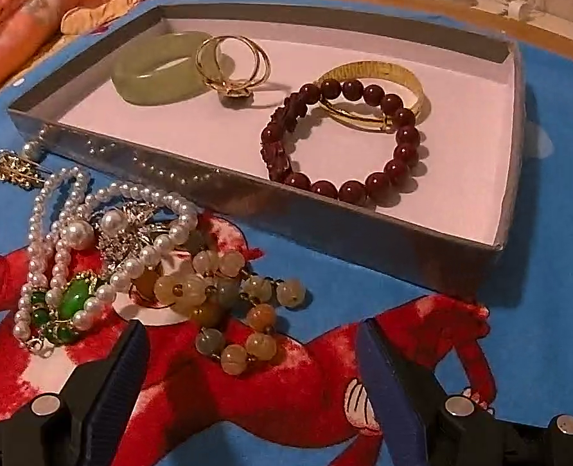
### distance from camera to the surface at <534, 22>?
647 millimeters.

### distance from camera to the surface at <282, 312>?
139 millimeters.

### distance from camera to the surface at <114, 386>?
82 millimeters.

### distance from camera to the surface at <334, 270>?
147 millimeters.

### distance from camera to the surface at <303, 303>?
140 millimeters.

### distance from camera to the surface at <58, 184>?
191 millimeters.

